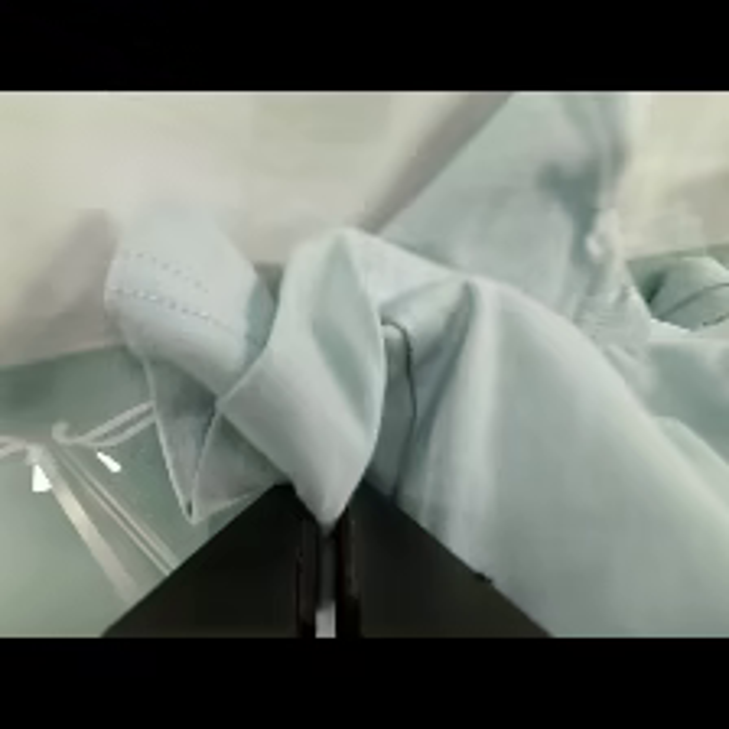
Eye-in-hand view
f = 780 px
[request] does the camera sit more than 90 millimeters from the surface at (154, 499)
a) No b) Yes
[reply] b
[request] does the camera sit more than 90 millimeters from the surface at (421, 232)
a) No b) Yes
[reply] b
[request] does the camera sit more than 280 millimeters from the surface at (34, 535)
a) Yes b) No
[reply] b
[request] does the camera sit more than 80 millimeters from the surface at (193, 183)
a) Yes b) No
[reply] a
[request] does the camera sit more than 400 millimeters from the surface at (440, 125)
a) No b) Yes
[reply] a
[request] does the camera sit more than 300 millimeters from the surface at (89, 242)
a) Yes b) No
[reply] b
